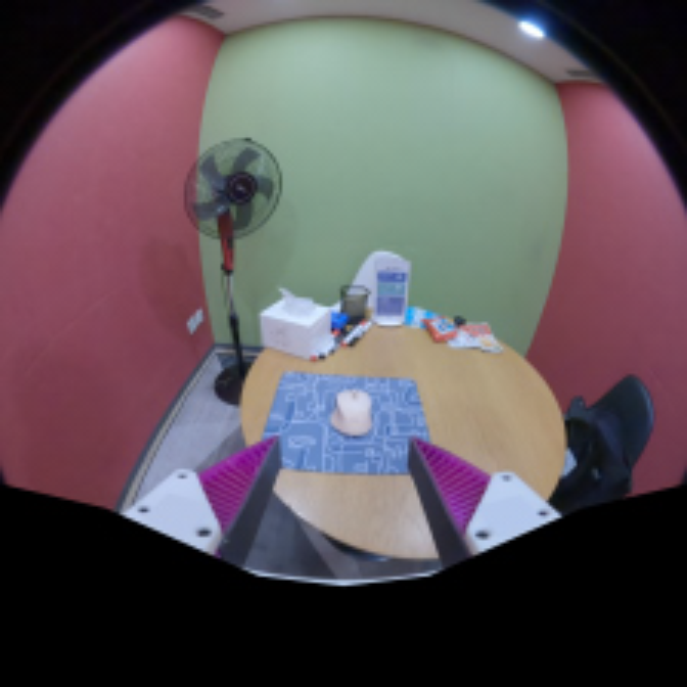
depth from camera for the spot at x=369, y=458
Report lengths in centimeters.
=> 41.8 centimeters
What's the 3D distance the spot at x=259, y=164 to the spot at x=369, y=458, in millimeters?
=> 1136 millimeters
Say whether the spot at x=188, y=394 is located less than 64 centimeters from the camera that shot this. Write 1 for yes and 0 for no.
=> 0
